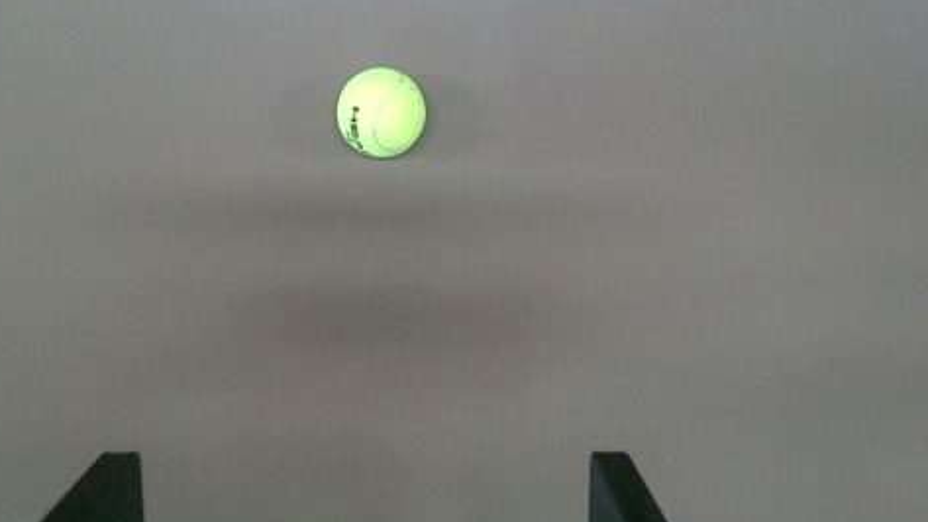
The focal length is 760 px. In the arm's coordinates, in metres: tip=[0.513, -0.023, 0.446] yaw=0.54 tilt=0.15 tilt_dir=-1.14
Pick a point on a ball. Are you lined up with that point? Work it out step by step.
Ball: pixel (381, 114)
Where the gripper would land: (410, 132)
Gap right in the picture ≈ -0.020 m
Gap up in the picture ≈ 0.014 m
Picture right, in the arm's axes = (cos(yaw), sin(yaw)) = (cos(0.54), sin(0.54)) = (0.858, 0.514)
Picture up, in the arm's axes = (-sin(yaw), cos(yaw)) = (-0.514, 0.858)
Move = gap right × picture right + gap up × picture up = -0.020 × (0.858, 0.514) + 0.014 × (-0.514, 0.858) = (-0.024, 0.002) m
Goal = tip + move = (0.513, -0.023) + (-0.024, 0.002) = (0.489, -0.021) m
Distance to move = √((-0.024)² + 0.002²) = 0.024 m
Lined up (within 0.02 m)? 0.024 ≥ 0.02, so no
